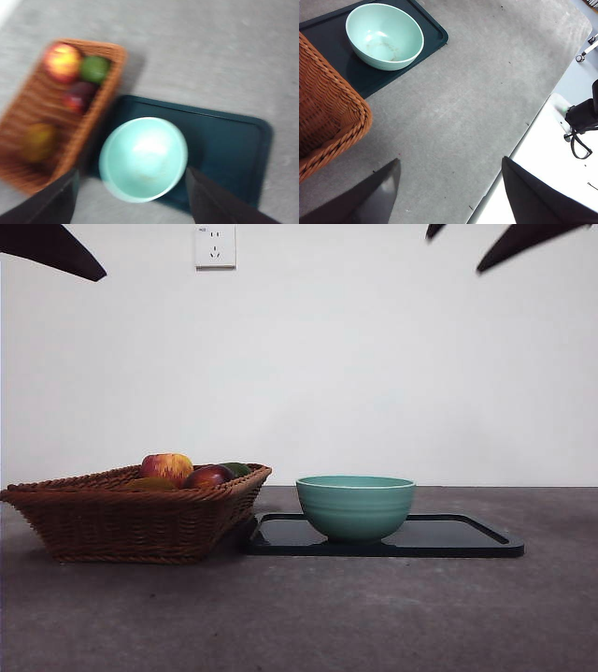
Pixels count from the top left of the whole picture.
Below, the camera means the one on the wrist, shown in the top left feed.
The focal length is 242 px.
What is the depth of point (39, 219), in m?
0.081
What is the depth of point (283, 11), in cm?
43.6
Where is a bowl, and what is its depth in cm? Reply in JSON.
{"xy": [144, 159], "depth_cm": 39.7}
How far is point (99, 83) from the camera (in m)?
0.440
